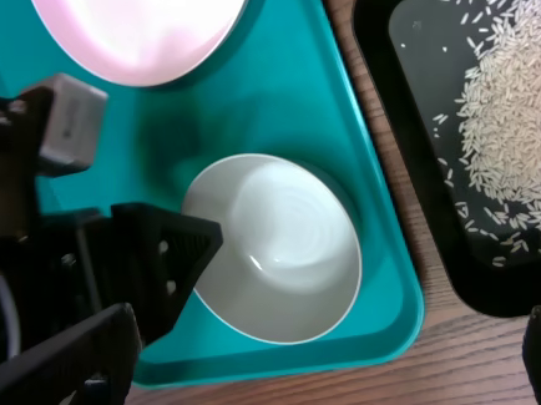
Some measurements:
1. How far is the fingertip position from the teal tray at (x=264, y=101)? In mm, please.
Approx. 197 mm
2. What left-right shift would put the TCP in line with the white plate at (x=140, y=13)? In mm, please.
131 mm left
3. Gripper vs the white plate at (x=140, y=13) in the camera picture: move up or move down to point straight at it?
Up
